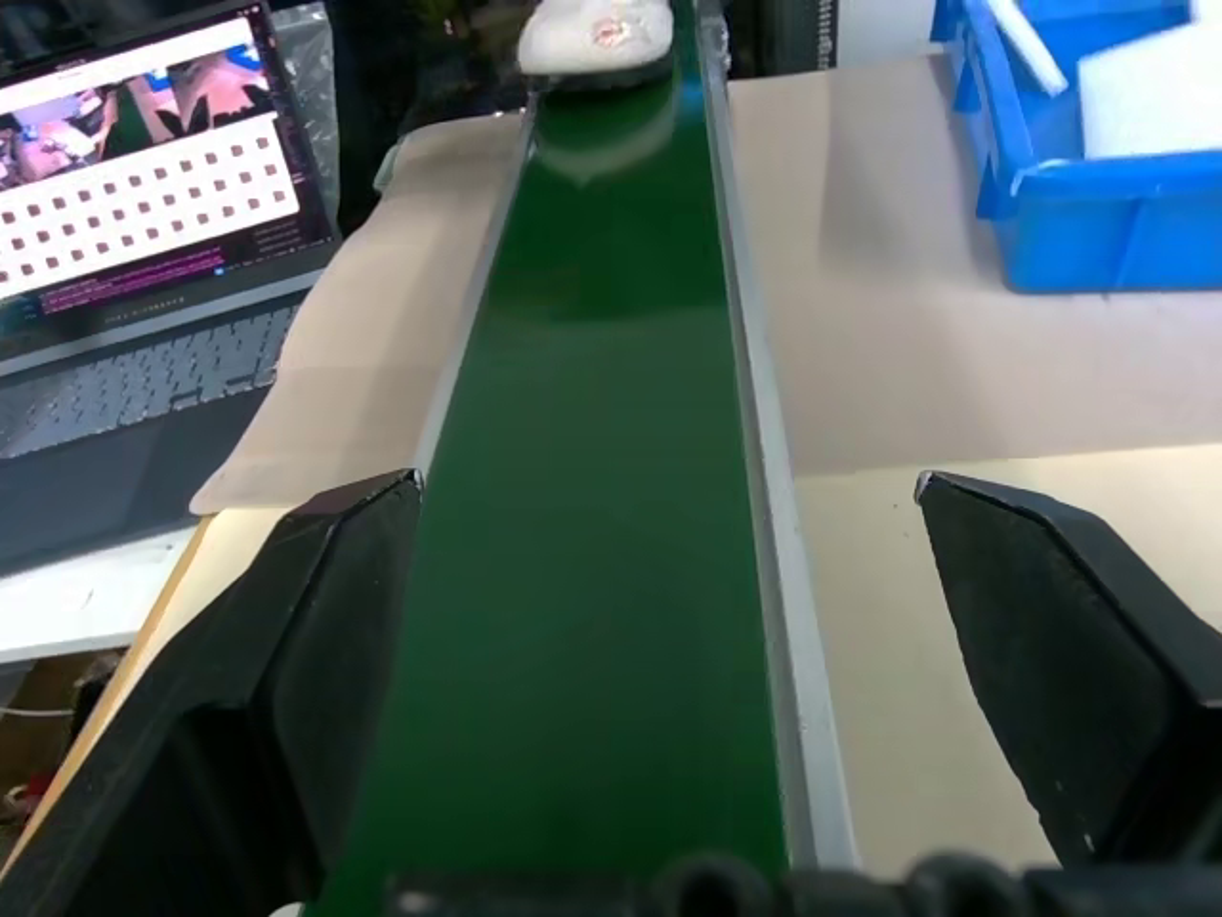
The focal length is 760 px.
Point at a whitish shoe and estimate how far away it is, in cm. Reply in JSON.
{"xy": [617, 39], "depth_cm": 34.5}
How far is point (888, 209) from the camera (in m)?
0.359
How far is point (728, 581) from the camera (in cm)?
13.7
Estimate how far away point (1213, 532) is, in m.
0.211
